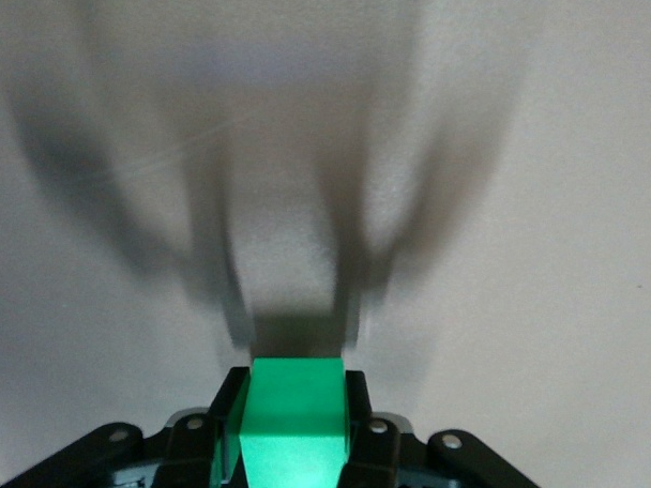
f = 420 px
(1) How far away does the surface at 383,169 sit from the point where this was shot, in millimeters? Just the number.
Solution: 131
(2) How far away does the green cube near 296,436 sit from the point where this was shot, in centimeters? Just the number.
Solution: 12.6
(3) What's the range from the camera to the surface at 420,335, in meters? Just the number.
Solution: 0.170
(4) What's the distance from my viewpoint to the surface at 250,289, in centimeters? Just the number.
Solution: 15.9
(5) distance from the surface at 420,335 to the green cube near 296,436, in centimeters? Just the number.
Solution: 6.9
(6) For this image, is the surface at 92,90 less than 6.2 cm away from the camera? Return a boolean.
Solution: false
